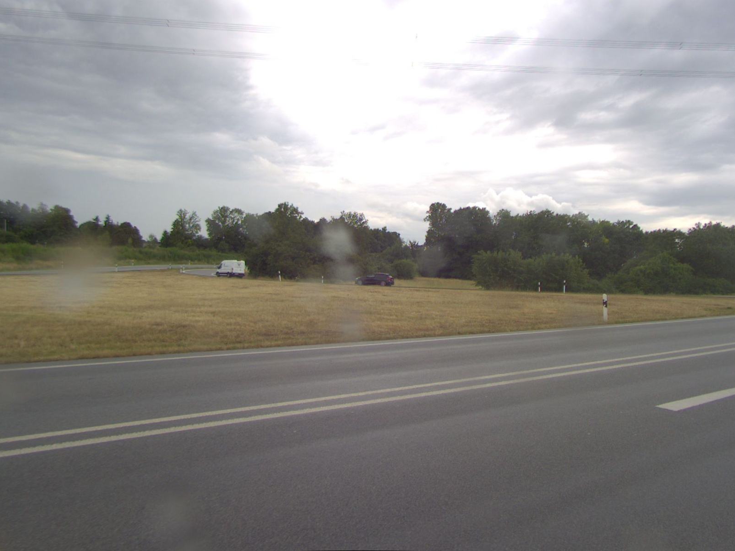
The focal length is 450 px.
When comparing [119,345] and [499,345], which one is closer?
[119,345]

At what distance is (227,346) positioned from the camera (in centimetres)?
905

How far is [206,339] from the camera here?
1045cm

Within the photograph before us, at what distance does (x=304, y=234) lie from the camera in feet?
239

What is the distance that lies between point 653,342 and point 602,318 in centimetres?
616

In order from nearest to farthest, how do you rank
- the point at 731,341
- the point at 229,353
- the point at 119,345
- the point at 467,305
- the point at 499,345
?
the point at 229,353, the point at 119,345, the point at 499,345, the point at 731,341, the point at 467,305

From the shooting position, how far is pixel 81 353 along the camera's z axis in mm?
8105

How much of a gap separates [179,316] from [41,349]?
5.12 metres

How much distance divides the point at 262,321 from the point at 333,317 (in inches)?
95.4

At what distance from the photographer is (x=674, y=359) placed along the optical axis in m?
8.65

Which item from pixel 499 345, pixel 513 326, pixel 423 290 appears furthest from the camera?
pixel 423 290

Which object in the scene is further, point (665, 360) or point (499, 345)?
point (499, 345)

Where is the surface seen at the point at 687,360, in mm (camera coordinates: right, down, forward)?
(5901, 1515, 8406)

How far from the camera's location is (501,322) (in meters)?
14.3

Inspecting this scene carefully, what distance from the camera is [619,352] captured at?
30.0 ft

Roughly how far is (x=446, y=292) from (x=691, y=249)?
55.7 metres

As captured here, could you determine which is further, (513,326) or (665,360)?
(513,326)

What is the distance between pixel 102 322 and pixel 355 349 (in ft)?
24.3

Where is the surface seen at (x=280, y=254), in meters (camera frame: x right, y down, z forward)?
(-13.13, -3.14, 68.44)

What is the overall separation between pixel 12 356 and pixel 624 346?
11.9 meters

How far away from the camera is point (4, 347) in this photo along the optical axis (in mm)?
8805

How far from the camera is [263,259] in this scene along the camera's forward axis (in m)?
71.6

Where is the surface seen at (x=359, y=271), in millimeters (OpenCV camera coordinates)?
(-1287, -610, 73170)
